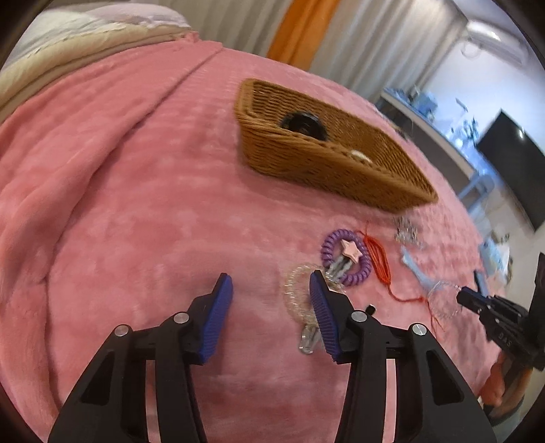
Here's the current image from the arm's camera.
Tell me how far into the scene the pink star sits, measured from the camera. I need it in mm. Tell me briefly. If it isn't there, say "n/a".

173 millimeters from the camera.

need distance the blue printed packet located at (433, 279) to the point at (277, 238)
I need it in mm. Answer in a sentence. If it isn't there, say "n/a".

n/a

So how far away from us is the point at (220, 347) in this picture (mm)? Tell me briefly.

Roughly 98 millimeters.

